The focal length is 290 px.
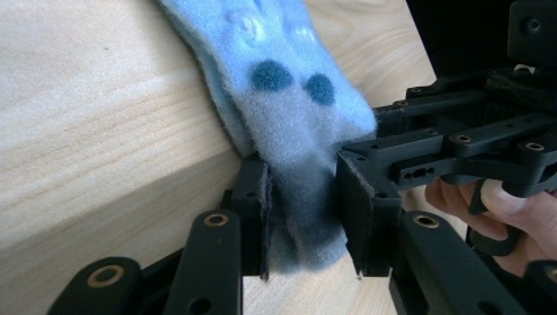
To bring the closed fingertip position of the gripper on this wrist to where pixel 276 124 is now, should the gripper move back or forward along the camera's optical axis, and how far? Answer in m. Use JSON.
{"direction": "back", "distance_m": 0.021}

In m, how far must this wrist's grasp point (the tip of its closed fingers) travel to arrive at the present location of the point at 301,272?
0.04

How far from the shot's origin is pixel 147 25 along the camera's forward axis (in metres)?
0.10

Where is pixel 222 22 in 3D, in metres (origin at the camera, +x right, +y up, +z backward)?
(-0.018, 0.044, -0.092)

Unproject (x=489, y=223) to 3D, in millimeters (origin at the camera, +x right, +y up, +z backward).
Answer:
(115, -36, -154)

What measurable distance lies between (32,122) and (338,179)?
0.285ft

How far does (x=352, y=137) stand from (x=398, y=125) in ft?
0.13

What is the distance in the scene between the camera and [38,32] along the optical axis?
0.07 m

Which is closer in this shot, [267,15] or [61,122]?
[61,122]

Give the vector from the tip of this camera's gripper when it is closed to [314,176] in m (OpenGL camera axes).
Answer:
(0.003, 0.001, 0.017)

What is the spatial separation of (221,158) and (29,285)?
0.197ft

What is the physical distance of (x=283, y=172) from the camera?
0.302ft

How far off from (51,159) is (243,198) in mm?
48

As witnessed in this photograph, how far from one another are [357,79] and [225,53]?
135 millimetres

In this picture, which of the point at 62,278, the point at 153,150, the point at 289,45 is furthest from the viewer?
the point at 289,45

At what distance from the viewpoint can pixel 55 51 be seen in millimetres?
75

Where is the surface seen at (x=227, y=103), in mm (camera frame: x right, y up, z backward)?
(-16, 18, -92)

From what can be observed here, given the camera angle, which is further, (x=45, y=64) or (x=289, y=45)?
(x=289, y=45)

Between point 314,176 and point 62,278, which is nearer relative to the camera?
point 62,278

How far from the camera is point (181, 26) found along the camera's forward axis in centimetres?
8.9

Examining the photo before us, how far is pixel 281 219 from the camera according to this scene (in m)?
0.10

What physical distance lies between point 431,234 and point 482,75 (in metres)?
0.15

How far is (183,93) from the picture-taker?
0.325 ft

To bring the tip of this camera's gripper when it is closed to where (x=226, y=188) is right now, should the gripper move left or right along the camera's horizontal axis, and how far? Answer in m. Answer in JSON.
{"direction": "left", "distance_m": 0.028}

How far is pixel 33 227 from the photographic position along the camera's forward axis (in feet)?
0.21

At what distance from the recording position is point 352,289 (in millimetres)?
139

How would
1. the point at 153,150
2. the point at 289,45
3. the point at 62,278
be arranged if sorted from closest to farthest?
the point at 62,278, the point at 153,150, the point at 289,45
